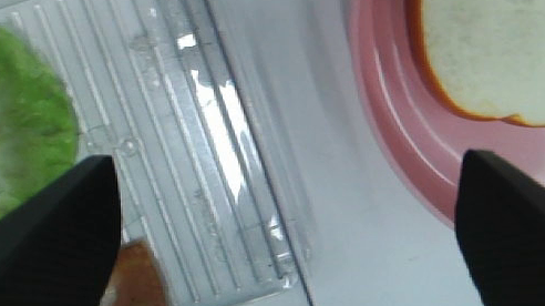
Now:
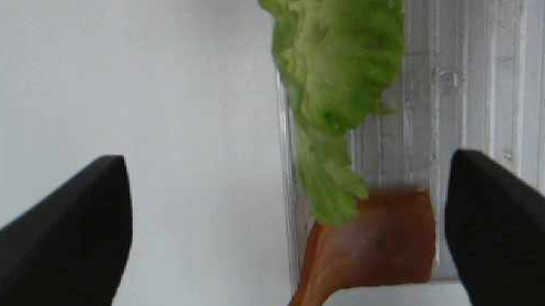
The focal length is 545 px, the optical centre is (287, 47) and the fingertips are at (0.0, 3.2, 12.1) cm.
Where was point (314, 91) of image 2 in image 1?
[1, 182]
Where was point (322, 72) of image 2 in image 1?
[5, 164]
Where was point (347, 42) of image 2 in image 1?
[22, 134]
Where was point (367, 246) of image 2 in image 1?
[110, 304]
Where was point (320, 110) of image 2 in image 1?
[17, 195]
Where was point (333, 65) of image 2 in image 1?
[16, 155]
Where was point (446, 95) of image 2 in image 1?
[129, 156]
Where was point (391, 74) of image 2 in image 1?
[70, 152]
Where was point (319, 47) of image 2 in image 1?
out of view
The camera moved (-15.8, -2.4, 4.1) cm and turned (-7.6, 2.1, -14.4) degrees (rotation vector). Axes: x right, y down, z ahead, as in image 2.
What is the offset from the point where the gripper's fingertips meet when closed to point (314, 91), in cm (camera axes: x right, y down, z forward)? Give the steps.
Match in image 1: (1, 182)
Lens distortion: small
With the camera's turn undone = (1, 182) rotated by (7.6, -2.1, 14.4) degrees = (-36, 32)
Disparity in x = -36 − 314 = -350 px
Pixels from centre = -36 − 287 = -323 px
Depth = (focal length × move right − pixels from centre × move ahead) / disparity = (545 × (-15.8) − (-323) × 4.1) / (-350) = (-8611 − (-1324.3)) / (-350) = -7286.7 / (-350) = 20.8 cm
Right of the camera = (x − centre x) × depth / focal length = (314 − 287) × 20.8 / 545 = 1.0 cm
Down from the camera = (y − centre y) × depth / focal length = (91 − 47) × 20.8 / 545 = 1.7 cm
Offset = (right, down, depth) − fingertips = (1.0, 1.7, 20.8) − (0.0, 3.2, 12.1) = (1.0, -1.5, 8.7) cm
Is that point where the fingertips would close? no
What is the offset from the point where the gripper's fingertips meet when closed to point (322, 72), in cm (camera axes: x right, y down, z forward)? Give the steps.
Match in image 1: (5, 164)
Lens distortion: small
With the camera's turn undone = (5, 164) rotated by (7.6, -2.1, 14.4) degrees = (-29, 16)
Disparity in x = -29 − 322 = -351 px
Pixels from centre = -29 − 287 = -316 px
Depth = (focal length × move right − pixels from centre × move ahead) / disparity = (545 × (-15.8) − (-316) × 4.1) / (-351) = (-8611 − (-1295.6)) / (-351) = -7315.4 / (-351) = 20.8 cm
Right of the camera = (x − centre x) × depth / focal length = (322 − 287) × 20.8 / 545 = 1.3 cm
Down from the camera = (y − centre y) × depth / focal length = (72 − 47) × 20.8 / 545 = 1.0 cm
Offset = (right, down, depth) − fingertips = (1.3, 1.0, 20.8) − (0.0, 3.2, 12.1) = (1.3, -2.2, 8.7) cm
Is that point where the fingertips would close? no
